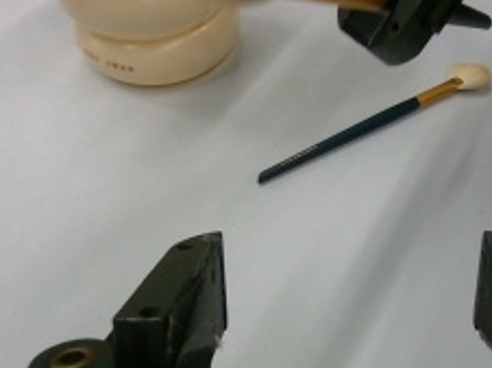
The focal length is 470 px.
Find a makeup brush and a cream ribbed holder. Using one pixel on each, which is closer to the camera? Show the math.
Makeup brush: pixel (471, 77), depth ≈ 28.8 cm
Cream ribbed holder: pixel (157, 31), depth ≈ 25.7 cm
Depths: 25.7 < 28.8
Closer: cream ribbed holder
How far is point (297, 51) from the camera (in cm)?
31.7
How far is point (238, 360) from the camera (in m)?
0.201
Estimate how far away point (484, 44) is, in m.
0.321
